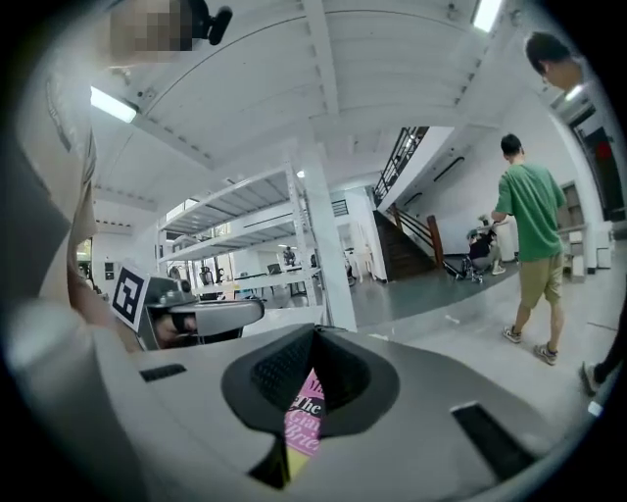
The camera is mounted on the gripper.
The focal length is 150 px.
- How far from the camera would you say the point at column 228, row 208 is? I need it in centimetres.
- 153.2 centimetres
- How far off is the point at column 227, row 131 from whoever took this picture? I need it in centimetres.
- 146.3 centimetres
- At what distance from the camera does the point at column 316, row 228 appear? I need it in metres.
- 1.466 metres
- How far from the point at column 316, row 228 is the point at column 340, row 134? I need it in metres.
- 1.332 metres
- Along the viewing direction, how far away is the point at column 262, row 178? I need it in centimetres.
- 112.4 centimetres
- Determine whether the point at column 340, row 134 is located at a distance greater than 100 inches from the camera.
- No
